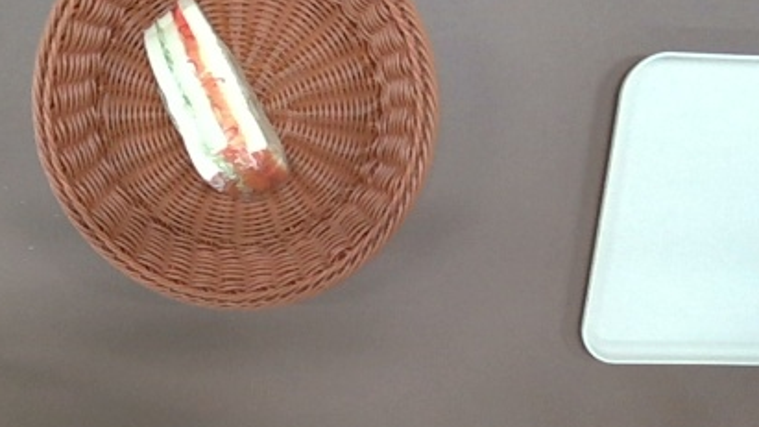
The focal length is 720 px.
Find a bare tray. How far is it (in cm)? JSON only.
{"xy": [730, 213], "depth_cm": 60.8}
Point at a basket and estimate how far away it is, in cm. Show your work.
Pixel: (104, 187)
Endpoints: (32, 100), (436, 100)
Size in the image = 436 - 32 = 404 px
Physical size ~ 29.0 cm
Distance = focal length * physical size / size in the image = 720 * 29.0 / 404 = 51.7 cm
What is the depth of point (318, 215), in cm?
58.3
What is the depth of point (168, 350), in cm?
63.1
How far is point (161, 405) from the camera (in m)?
0.65
